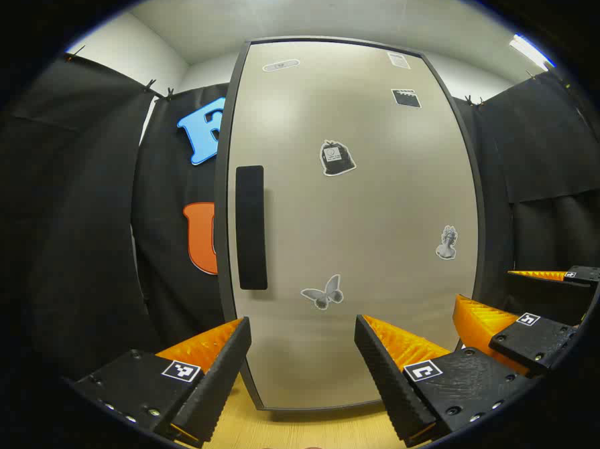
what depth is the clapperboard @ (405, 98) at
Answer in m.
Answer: That's 0.268 m.
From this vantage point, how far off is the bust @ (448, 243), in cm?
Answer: Looks like 25.8 cm.
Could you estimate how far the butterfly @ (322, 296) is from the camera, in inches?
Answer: Its depth is about 10.2 in.
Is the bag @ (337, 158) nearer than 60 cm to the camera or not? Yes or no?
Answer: yes
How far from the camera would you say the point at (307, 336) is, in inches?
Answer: Estimated at 10.2 in.
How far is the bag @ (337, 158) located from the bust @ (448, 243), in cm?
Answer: Best guess: 21.1 cm.
